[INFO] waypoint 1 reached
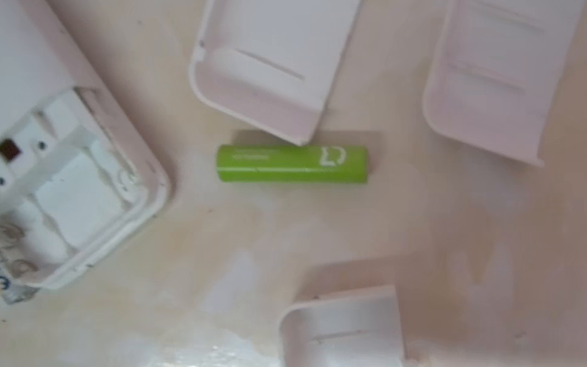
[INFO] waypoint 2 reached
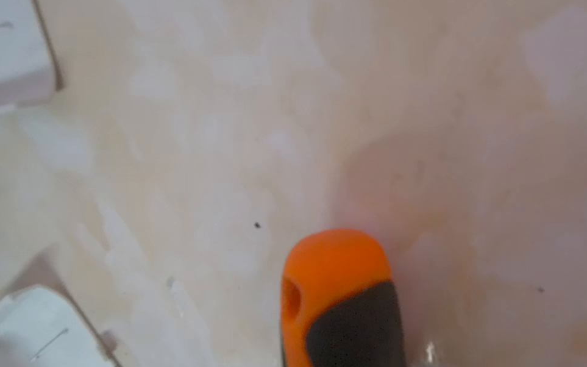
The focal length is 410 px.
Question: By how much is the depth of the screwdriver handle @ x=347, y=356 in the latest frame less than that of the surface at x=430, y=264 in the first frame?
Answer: 47 mm

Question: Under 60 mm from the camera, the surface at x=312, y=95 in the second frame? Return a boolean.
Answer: false

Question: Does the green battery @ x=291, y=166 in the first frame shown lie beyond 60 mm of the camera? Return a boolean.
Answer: true

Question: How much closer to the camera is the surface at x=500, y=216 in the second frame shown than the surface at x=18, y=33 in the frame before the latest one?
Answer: 53 mm

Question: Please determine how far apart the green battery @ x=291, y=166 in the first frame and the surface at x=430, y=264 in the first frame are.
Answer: 51 mm

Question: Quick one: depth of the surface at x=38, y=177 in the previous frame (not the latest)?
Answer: 138 mm

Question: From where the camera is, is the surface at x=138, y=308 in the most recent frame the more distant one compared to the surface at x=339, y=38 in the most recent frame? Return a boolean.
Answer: true

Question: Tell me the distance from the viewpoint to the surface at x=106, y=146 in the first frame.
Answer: 127 mm

